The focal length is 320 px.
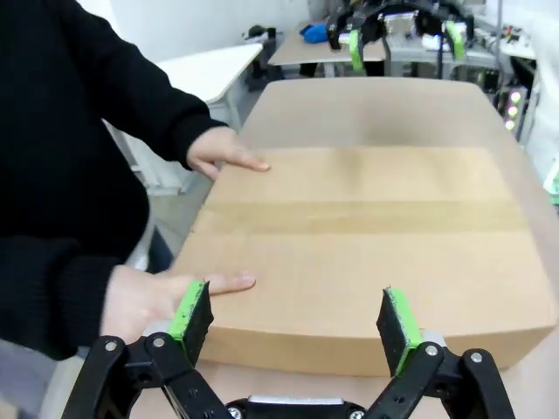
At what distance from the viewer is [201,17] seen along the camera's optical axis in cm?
231.4

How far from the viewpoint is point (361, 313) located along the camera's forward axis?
0.23m

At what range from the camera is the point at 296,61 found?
55.90 inches

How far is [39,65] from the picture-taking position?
292 mm

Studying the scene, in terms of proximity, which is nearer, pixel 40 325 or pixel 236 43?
pixel 40 325

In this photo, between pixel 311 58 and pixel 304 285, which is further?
pixel 311 58

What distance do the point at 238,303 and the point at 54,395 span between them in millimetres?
1523

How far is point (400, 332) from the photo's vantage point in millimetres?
104

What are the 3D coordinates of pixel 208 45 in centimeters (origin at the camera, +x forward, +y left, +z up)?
(253.2, 64.3, 151.9)

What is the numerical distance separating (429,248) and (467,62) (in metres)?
1.54

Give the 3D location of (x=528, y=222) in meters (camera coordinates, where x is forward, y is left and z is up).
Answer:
(0.371, -0.373, -0.012)

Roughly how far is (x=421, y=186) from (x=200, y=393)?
1.003 feet

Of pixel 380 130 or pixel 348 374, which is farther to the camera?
pixel 380 130

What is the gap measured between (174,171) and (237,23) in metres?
1.88

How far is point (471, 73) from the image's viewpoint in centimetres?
140.9

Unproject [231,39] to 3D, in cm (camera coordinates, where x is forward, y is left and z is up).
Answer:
(287.4, 48.7, 178.1)

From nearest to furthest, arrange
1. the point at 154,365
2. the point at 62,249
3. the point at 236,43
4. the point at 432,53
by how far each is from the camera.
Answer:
the point at 154,365, the point at 62,249, the point at 432,53, the point at 236,43

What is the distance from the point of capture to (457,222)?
271 mm

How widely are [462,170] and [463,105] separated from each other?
42.8 cm

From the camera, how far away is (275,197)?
338mm

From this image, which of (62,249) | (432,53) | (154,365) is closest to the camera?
(154,365)

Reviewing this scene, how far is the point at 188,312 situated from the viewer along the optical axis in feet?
0.38

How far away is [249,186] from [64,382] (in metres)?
1.49
